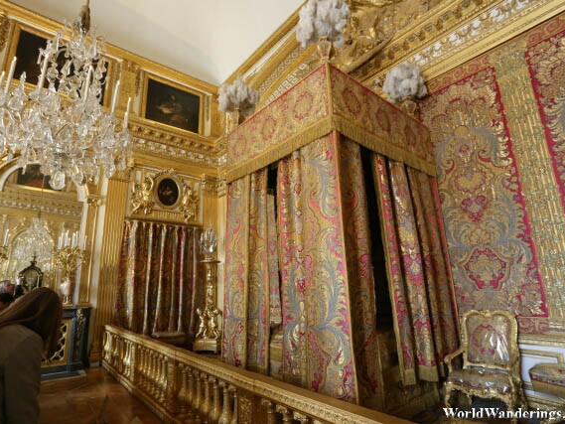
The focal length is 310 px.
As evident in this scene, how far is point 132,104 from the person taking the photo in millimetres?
6815

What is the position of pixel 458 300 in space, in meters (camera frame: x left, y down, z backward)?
(-1.89, 0.95, -3.43)

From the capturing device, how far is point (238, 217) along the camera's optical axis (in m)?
3.20

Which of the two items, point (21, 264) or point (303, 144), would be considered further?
point (21, 264)

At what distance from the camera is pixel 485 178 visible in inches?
134

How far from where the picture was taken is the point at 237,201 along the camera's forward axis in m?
3.30

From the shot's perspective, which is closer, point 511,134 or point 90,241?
point 511,134

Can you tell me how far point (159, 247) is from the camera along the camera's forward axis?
6.53 metres

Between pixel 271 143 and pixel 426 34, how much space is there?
2709 mm

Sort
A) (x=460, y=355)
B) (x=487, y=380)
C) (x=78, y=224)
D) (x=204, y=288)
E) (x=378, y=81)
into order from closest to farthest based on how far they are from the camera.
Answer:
1. (x=487, y=380)
2. (x=460, y=355)
3. (x=378, y=81)
4. (x=78, y=224)
5. (x=204, y=288)

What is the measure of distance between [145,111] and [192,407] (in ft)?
20.9

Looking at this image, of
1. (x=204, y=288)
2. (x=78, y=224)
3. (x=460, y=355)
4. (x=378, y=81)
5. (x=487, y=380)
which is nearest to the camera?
(x=487, y=380)

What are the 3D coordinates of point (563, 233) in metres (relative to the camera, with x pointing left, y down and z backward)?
(-2.50, 0.19, -2.87)

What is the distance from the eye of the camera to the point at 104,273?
18.8 feet

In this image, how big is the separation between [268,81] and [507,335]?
6025mm

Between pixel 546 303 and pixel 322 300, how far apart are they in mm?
2211

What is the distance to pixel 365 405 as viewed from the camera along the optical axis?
6.71ft

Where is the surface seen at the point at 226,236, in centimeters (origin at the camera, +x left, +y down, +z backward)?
(60, 27, -333)

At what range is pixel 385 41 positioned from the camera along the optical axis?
435cm

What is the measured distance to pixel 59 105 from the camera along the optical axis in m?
3.55

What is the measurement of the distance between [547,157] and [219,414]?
3641 millimetres

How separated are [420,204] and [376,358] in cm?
169

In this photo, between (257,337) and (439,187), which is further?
(439,187)
